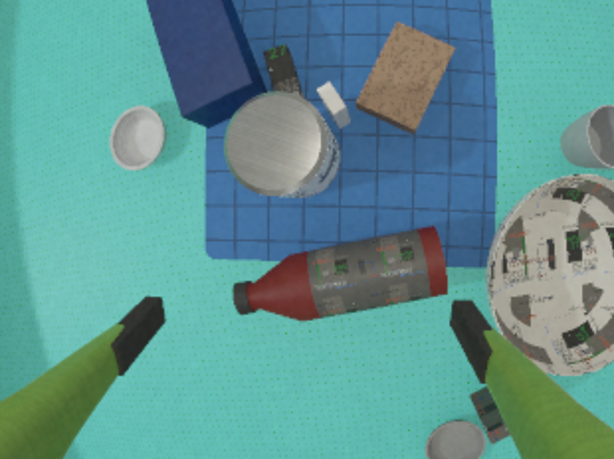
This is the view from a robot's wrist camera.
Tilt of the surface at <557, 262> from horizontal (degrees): 0 deg
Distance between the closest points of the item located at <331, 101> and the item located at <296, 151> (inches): 0.3 in
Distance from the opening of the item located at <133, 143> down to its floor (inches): 0.7 in
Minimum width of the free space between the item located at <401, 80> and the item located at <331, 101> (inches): 0.4 in
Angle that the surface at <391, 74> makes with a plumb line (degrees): 90 deg
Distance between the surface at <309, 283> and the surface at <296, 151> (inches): 4.4 in
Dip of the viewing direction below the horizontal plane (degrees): 80 deg
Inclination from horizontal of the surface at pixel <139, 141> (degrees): 1 deg
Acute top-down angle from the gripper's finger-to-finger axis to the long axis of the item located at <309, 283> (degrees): 12 deg
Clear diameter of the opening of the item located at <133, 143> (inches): 2.3 in
